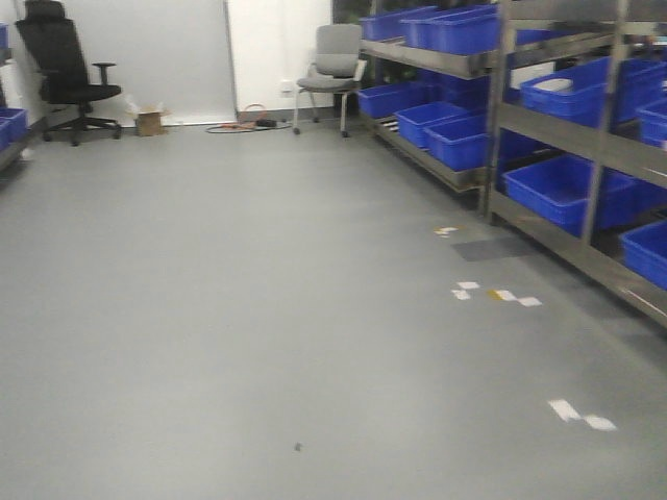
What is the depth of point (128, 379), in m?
1.509
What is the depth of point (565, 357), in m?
1.540
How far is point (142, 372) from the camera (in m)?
1.546
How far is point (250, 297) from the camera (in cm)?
193.9
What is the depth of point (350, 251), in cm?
231.7
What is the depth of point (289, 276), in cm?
205.1
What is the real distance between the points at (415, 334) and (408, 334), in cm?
2.5
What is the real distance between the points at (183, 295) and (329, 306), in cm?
56.2
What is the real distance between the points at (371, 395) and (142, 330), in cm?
83.6
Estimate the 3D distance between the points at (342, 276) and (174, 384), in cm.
83.3
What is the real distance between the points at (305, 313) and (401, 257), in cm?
57.4
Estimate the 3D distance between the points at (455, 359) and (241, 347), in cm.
67.2
